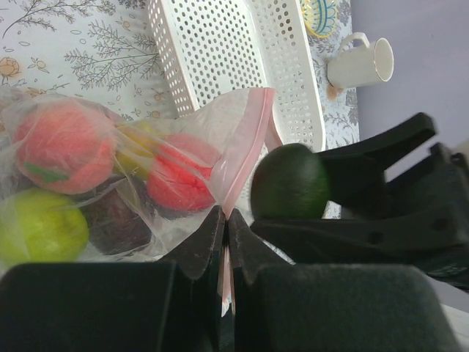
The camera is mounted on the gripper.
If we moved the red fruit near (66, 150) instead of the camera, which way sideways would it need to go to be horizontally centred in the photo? right
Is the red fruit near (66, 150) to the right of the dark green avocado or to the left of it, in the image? left
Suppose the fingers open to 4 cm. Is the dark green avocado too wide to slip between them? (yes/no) yes
